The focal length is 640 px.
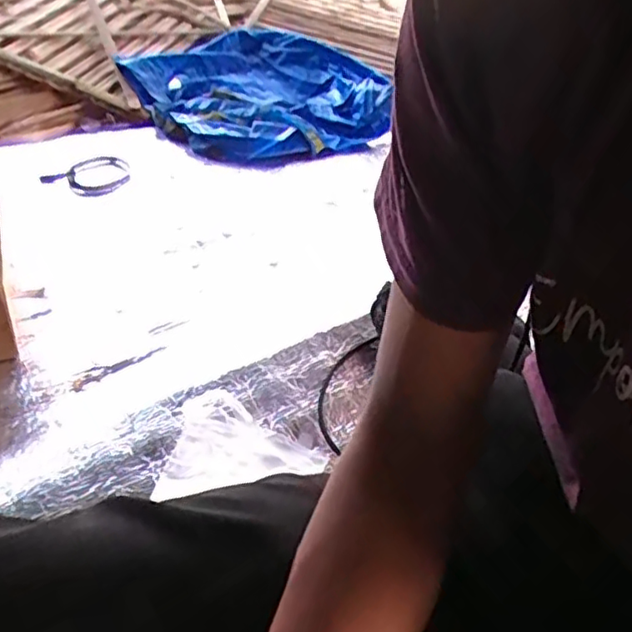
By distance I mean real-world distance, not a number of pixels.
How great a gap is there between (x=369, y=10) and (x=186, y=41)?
599mm

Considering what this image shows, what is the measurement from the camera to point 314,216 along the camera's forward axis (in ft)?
3.462

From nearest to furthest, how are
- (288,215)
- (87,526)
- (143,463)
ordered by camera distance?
1. (87,526)
2. (143,463)
3. (288,215)

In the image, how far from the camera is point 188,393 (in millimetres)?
657

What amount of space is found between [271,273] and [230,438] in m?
0.375

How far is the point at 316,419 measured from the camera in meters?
0.657

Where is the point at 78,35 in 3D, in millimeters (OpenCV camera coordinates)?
(-552, -652, 1496)

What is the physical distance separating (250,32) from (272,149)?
539mm

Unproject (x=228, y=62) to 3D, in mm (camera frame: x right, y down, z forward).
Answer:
(-194, -567, 1435)

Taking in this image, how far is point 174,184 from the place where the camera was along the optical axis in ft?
3.588

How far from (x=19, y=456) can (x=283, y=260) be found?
1.531ft

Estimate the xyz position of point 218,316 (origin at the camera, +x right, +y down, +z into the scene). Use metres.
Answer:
(-0.125, 0.001, 0.828)

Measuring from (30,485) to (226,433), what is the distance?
0.171 metres

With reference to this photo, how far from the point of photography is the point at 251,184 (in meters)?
1.092

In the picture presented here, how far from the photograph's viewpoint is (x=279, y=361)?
2.283ft

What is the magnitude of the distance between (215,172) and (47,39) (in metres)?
0.659

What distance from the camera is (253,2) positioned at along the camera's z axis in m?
1.678

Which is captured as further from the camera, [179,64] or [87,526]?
[179,64]

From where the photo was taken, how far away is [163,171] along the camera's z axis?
1.124 meters

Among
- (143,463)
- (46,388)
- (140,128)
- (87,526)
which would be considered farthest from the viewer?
(140,128)

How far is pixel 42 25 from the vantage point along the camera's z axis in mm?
1492

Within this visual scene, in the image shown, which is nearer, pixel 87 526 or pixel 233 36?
pixel 87 526

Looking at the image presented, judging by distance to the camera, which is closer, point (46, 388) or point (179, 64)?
point (46, 388)
